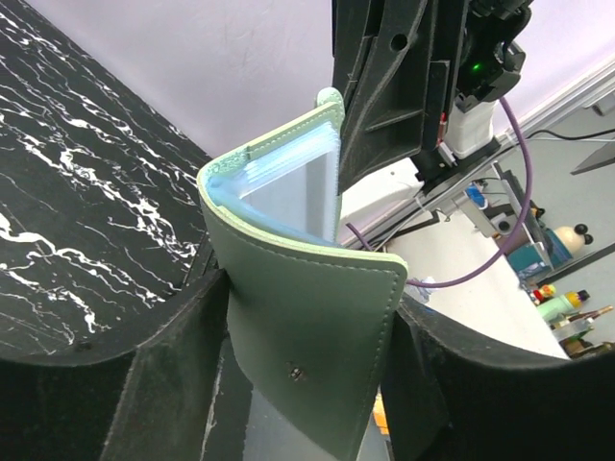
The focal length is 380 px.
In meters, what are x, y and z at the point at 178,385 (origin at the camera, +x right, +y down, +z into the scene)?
(-0.028, 0.035, 0.085)

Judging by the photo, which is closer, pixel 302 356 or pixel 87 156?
pixel 302 356

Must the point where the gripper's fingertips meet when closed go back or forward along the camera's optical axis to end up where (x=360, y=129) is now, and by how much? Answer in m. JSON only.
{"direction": "forward", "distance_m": 0.038}

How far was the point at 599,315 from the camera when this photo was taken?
7.010 ft

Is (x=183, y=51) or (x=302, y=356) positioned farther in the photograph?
(x=183, y=51)

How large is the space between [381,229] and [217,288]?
74.3 centimetres

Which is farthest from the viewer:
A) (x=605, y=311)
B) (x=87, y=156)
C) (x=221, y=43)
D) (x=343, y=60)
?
(x=605, y=311)

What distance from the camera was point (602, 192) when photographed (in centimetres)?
259.1

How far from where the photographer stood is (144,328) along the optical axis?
0.085m

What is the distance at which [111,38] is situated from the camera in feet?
2.134

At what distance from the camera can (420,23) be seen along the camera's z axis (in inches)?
7.68

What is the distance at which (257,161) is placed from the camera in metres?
0.137

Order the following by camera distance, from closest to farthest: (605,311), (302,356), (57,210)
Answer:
(302,356), (57,210), (605,311)

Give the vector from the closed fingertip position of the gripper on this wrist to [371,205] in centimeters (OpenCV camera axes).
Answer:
(10.0, -5.8, 37.1)

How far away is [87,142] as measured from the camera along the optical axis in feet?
1.712

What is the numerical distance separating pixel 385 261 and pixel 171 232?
1.628ft

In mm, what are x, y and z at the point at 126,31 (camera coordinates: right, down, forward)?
(-301, -350, 642)

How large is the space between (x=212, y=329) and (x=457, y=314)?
2724 mm

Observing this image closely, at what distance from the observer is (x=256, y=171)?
0.442 feet

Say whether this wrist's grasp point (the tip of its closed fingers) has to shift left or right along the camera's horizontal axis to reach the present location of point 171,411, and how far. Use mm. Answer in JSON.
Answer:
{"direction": "left", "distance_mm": 26}

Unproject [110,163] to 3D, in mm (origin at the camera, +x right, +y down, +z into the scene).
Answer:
(-270, -99, 531)

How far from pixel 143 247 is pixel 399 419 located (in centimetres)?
45.7

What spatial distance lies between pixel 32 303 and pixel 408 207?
67.3 centimetres

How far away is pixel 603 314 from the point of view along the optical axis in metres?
2.131

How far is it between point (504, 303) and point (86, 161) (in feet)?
8.366

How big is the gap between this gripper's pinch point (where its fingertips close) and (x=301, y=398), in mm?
44

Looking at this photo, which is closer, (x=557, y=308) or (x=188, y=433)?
(x=188, y=433)
